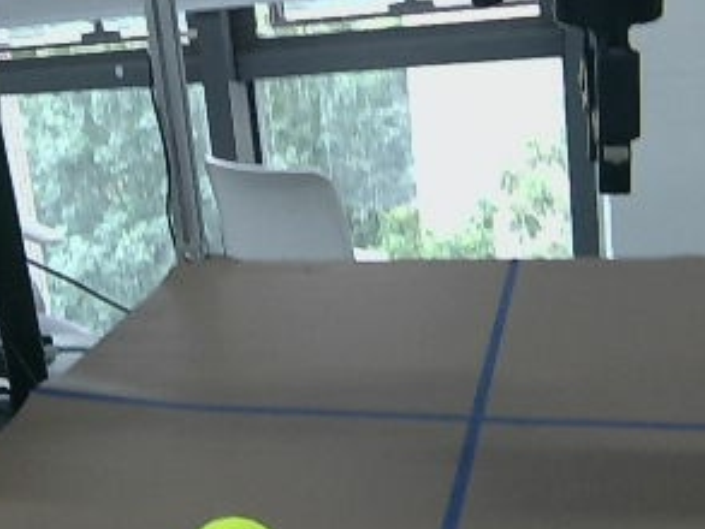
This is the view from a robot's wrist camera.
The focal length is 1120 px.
(1) Camera distance of the surface at (614, 340)? Use a full sentence.
Solution: The estimated depth of the surface at (614, 340) from the camera is 1.048 metres.
(2) Which is further off, the surface at (30, 448) or the surface at (614, 510)? Use a full sentence.
Solution: From the camera's viewpoint, the farther of the surface at (30, 448) and the surface at (614, 510) is the surface at (30, 448).
(3) How far away does the surface at (58, 496) sit from the point where this was shot? Use a full sentence.
Solution: Relative to the camera, the surface at (58, 496) sits at a depth of 0.838 metres.
(4) How far is it from the surface at (446, 270) over to the surface at (30, 448)? Use a full sentence.
Solution: The distance of the surface at (446, 270) from the surface at (30, 448) is about 0.525 metres.
(5) Give me the range from the camera to the surface at (583, 378). Use a full sentence.
Solution: The distance from the camera to the surface at (583, 378) is 0.975 metres.
(6) How far is the surface at (600, 61) away from the surface at (614, 340)? Use a full sentence.
Solution: The Euclidean distance from the surface at (600, 61) to the surface at (614, 340) measures 0.375 metres.
(7) What's the depth to the surface at (446, 270)? Use a full sentence.
Solution: In camera coordinates, the surface at (446, 270) has a depth of 1.259 metres.
